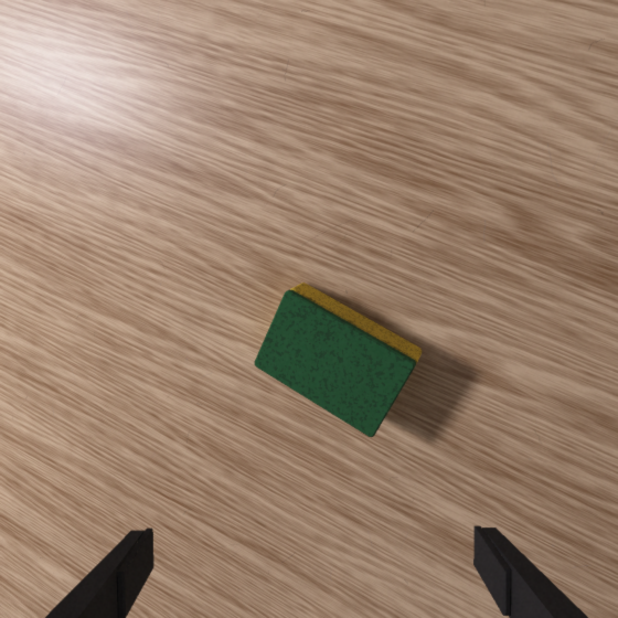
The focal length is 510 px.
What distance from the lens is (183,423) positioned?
0.405 metres

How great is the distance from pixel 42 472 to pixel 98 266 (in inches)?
8.91

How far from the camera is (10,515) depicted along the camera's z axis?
0.518 meters

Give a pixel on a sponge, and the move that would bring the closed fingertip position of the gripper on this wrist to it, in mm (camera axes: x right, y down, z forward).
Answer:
(337, 358), offset (16, -22, 199)

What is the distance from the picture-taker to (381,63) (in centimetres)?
28.8

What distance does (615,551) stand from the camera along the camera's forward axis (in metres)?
0.306

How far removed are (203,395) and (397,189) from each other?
0.212m

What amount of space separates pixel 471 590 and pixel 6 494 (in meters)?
0.449

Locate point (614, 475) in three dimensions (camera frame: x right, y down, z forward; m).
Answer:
(0.178, 0.097, 0.296)

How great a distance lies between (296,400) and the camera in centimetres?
36.2

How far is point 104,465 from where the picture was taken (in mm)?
449

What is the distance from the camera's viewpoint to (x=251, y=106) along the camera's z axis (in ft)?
1.054

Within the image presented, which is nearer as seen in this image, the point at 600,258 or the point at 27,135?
the point at 600,258

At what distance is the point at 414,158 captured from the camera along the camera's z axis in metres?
0.293

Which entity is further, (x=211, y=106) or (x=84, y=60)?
(x=84, y=60)

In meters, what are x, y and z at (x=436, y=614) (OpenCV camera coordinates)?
(0.091, 0.219, 0.363)

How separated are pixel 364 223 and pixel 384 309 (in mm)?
56

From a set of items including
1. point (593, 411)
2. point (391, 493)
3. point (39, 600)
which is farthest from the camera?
point (39, 600)
